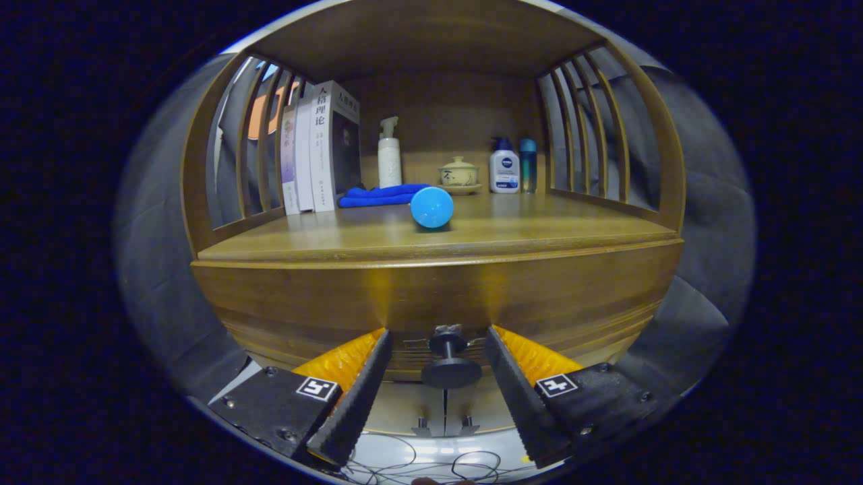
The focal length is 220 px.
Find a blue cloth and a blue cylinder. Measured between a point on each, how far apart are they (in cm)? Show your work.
Blue cloth: pixel (396, 194), depth ≈ 31.9 cm
Blue cylinder: pixel (433, 206), depth ≈ 15.3 cm
Gap in the image plane ≈ 8.2 cm
Depth gap = 31.9 − 15.3 = 16.6 cm
Distance = √(gap in the image plane² + depth gap²) = √(8.2² + 16.6²) = 18.5 cm
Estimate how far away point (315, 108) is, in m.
0.238
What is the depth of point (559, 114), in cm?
31.7
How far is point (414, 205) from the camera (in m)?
0.153
